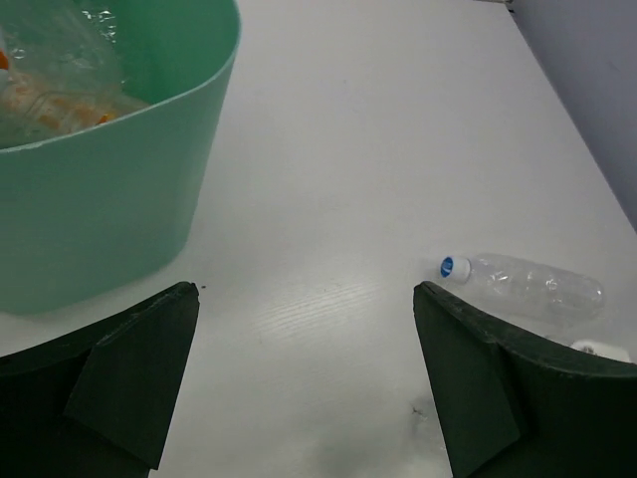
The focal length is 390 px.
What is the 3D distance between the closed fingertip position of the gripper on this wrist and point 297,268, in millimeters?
273

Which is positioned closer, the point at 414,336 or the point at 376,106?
the point at 414,336

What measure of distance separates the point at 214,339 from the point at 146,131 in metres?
0.25

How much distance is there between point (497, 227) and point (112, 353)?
544 millimetres

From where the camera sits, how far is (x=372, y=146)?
20.56 inches

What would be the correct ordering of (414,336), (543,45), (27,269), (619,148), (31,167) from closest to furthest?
1. (31,167)
2. (27,269)
3. (414,336)
4. (619,148)
5. (543,45)

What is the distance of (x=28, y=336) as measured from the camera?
1.049 feet

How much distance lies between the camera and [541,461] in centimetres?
7.1

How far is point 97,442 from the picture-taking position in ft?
0.27

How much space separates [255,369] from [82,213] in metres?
0.23

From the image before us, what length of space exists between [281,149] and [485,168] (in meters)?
0.31

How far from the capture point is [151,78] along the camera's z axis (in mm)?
282

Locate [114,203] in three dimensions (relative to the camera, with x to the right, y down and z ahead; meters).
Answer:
(-0.105, -0.021, 0.198)

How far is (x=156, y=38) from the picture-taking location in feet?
0.86

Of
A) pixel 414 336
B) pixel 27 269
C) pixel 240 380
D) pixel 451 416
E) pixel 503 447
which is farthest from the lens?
pixel 414 336

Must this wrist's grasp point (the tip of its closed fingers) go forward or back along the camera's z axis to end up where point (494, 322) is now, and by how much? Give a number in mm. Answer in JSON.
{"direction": "back", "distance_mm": 50}

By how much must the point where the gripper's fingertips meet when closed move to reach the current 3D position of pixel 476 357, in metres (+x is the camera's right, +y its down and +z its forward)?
(0.043, 0.011, -0.056)

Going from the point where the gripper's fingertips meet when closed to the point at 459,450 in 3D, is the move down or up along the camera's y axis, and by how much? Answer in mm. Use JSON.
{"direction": "down", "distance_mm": 40}

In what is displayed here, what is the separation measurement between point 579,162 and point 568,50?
0.26 metres

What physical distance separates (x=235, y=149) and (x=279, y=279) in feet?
0.53

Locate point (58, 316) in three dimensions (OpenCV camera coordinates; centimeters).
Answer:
(-22.6, 6.1, 33.2)

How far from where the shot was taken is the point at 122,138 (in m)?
0.15

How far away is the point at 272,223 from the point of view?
431 mm

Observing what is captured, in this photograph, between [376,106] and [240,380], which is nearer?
[240,380]

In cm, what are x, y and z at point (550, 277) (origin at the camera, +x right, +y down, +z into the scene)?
(32.2, 4.6, 54.3)

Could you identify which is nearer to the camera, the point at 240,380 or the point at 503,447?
the point at 503,447

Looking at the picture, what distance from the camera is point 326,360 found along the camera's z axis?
396mm
